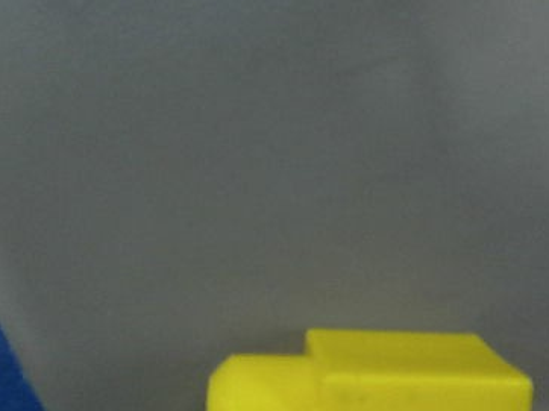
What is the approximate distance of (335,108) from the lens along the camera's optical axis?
0.146 metres

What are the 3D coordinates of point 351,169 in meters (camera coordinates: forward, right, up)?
(0.147, 0.016, 0.008)

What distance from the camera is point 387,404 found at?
0.124m

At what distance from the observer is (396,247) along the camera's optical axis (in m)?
0.150

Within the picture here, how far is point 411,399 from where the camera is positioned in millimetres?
124

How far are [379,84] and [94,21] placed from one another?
0.192ft

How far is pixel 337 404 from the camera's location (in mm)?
123

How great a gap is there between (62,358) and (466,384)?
83 millimetres

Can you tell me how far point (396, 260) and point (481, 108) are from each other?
0.037 metres

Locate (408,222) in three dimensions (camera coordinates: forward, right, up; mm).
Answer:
(149, 29, -4)

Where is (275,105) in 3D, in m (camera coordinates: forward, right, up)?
(0.145, 0.000, 0.021)

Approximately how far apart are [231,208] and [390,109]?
0.039m

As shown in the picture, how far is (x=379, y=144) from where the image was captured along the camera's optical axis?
5.80 inches

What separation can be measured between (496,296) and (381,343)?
3.0 centimetres

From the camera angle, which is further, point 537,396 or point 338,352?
point 537,396

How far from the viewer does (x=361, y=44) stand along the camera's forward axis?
0.145 meters

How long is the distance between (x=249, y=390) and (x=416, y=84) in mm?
71

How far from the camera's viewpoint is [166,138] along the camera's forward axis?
0.145 meters

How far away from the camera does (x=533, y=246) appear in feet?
0.497
